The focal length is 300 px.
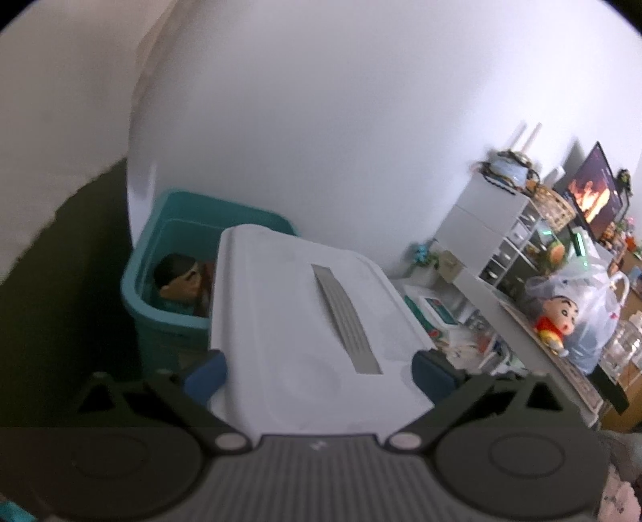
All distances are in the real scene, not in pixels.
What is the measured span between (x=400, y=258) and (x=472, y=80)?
0.431 metres

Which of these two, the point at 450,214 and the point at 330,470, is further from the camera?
the point at 450,214

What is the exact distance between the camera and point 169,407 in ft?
0.231

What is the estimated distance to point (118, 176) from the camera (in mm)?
298

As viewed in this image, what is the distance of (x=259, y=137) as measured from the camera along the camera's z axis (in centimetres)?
43.1

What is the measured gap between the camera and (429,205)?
0.581 m

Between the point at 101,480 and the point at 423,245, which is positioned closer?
the point at 101,480

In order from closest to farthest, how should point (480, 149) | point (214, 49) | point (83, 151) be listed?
1. point (83, 151)
2. point (214, 49)
3. point (480, 149)

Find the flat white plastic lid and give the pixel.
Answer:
[297, 321]

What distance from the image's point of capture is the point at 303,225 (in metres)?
0.545

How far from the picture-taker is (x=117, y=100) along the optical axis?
0.758 ft

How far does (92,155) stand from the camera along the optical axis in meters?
0.208

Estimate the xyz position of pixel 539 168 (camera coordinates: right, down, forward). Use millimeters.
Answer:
(532, -272, 517)

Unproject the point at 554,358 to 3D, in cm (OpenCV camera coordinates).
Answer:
(35.1, 11.3, 32.2)

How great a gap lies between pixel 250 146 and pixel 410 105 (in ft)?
0.972

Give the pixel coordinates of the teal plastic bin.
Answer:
(169, 321)

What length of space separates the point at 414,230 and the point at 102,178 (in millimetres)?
575

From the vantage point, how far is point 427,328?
1.618 feet

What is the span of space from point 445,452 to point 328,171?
19.69 inches
